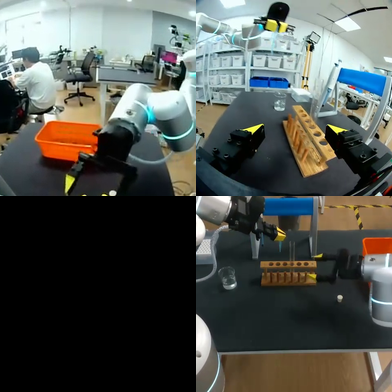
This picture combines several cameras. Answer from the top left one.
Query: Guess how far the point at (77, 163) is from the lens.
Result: 0.310 m, roughly.
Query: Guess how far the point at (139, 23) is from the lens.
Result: 4.652 m, roughly.
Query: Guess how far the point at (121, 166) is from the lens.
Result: 0.298 m, roughly.
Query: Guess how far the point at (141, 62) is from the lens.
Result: 4.628 m, roughly.
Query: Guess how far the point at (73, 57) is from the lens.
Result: 4.120 m, roughly.
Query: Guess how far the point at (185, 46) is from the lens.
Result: 1.960 m, roughly.
